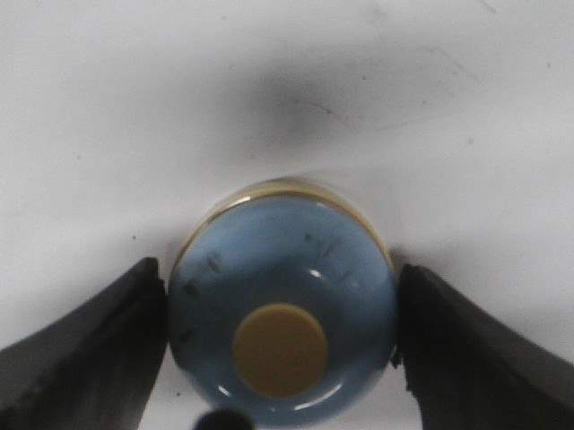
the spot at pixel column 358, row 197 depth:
13.1 centimetres
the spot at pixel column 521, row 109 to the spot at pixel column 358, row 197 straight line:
5.4 centimetres
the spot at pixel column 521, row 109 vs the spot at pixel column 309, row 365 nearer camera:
the spot at pixel column 309, row 365
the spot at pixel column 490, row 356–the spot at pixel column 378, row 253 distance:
3.4 centimetres
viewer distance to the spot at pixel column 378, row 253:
10.5 centimetres
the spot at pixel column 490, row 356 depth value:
7.7 centimetres
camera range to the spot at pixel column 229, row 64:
12.7 centimetres
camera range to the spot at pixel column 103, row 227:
13.1 centimetres
